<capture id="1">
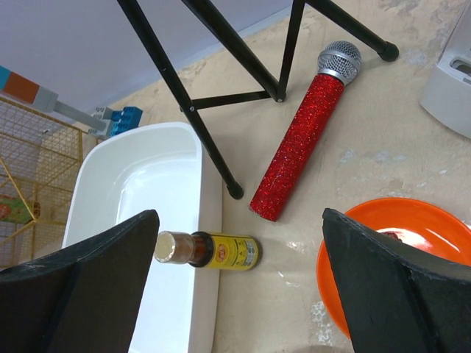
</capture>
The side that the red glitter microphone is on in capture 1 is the right.
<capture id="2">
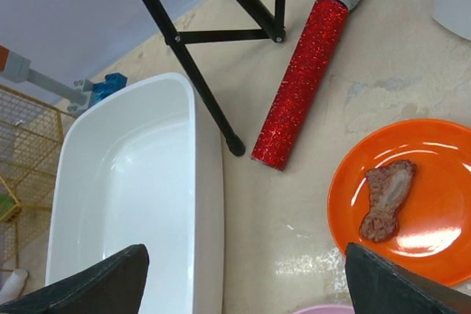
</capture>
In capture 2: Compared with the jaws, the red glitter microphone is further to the right in the image.
